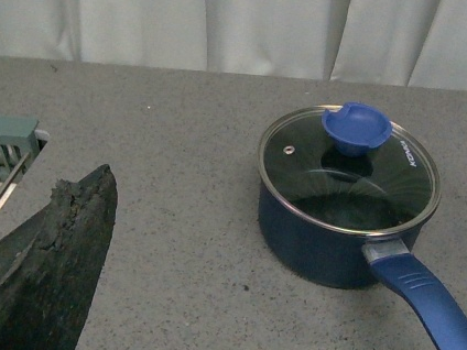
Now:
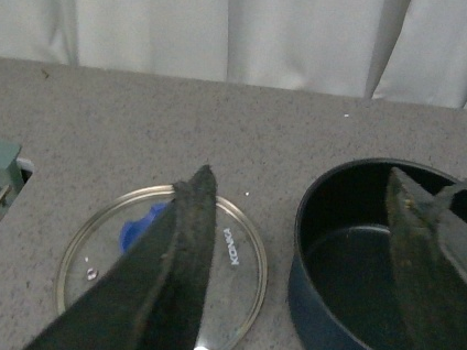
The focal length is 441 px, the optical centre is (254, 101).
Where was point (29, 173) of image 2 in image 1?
[44, 142]
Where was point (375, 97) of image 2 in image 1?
[332, 79]
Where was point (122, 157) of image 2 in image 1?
[121, 127]
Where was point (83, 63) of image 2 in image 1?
[85, 59]
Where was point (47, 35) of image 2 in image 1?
[55, 36]
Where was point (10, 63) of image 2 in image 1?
[23, 61]
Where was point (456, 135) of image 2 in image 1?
[398, 106]
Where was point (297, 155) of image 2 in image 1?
[265, 123]
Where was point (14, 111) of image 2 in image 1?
[30, 96]
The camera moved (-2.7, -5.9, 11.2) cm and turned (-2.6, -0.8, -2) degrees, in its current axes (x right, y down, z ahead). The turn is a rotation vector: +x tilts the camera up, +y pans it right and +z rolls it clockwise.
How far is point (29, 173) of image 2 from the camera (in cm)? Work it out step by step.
Same point in image 1: (44, 142)
Lens distortion: small
Without the rotation = (44, 142) rotated by (2.6, 0.8, 2) degrees = (51, 115)
Shift in y = 115 - 173 = -58 px
Pixels from centre = 115 - 101 = 14 px
Depth = (focal length * move down - pixels from centre * move ahead) / shift = (441 * (-5.9) - 14 * 11.2) / (-58) = (-2601.9 - 156.8) / (-58) = -2758.7 / (-58) = 47.6 cm
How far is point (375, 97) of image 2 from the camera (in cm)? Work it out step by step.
Same point in image 1: (332, 79)
Lens distortion: small
Without the rotation = (332, 79) rotated by (2.6, 0.8, 2) degrees = (340, 62)
Shift in x = 340 - 375 = -35 px
Pixels from centre = 340 - 254 = 86 px
Depth = (focal length * move right - pixels from centre * move ahead) / shift = (441 * (-2.7) - 86 * 11.2) / (-35) = (-1190.7 - 963.2) / (-35) = -2153.9 / (-35) = 61.5 cm
